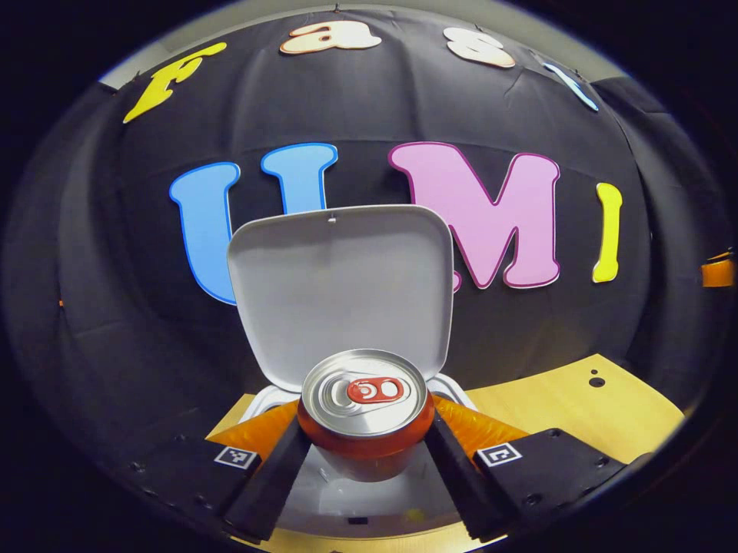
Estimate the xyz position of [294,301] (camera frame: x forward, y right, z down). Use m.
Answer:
(0.204, -0.064, 0.024)

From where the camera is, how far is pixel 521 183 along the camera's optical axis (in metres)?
0.363

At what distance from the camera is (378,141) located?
0.351 metres

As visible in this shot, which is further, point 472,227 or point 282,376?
point 472,227

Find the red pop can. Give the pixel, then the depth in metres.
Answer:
(365, 406), 0.092 metres

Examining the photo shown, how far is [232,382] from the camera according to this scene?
506 millimetres

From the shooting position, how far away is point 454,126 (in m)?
0.340

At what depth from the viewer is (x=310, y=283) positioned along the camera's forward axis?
0.201 m

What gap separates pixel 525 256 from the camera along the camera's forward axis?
1.320 feet

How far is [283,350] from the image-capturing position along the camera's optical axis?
8.49 inches

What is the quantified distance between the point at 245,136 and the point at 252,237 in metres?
0.321

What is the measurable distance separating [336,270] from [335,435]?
0.469 feet

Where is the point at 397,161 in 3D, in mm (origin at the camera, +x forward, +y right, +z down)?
(359, 47, -213)

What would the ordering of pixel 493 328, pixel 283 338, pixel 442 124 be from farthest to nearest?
pixel 493 328 → pixel 442 124 → pixel 283 338

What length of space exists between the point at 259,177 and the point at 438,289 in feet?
1.161

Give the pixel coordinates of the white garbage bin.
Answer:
(337, 499)

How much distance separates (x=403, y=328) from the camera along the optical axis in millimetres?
218

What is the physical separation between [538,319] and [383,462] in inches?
20.85

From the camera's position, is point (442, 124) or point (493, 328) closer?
point (442, 124)
